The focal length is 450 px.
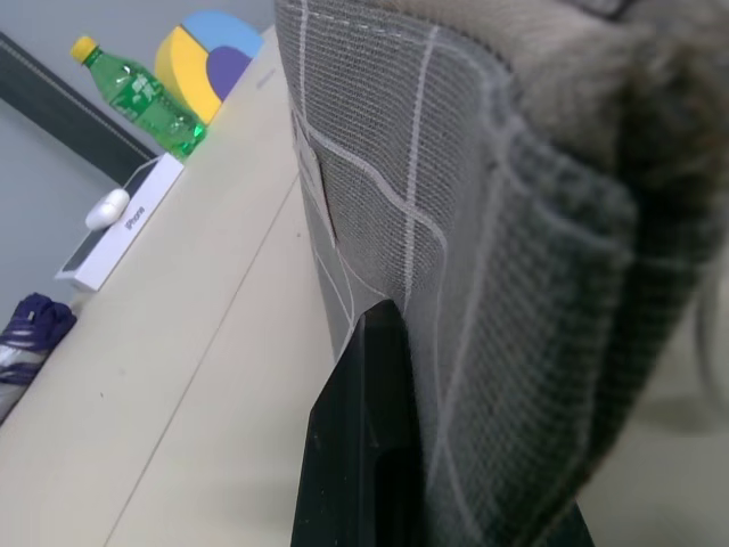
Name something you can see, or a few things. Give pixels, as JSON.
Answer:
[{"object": "grey grid fabric", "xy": [456, 228]}]

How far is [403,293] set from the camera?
8.2 cm

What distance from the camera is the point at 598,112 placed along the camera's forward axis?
0.138 ft

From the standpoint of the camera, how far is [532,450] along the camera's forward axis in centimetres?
5.2

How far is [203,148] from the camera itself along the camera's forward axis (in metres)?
0.529

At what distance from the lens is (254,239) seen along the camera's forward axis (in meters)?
0.283

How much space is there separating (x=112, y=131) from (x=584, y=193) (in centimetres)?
90.0

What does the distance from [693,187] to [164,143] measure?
59.6 cm

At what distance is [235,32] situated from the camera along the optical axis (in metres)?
0.632

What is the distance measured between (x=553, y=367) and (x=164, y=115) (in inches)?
22.77

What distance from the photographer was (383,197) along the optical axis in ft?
0.266

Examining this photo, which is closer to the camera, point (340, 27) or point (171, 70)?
point (340, 27)

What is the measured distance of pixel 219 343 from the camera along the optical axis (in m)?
0.238

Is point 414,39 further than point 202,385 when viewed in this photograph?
No

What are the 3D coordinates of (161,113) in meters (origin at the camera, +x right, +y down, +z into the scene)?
(-0.239, -0.192, 0.523)

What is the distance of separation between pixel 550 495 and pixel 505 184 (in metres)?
0.038

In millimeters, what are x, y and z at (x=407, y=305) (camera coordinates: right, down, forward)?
(8, 5, 80)

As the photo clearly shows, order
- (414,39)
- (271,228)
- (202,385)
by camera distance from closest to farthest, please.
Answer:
(414,39) < (202,385) < (271,228)
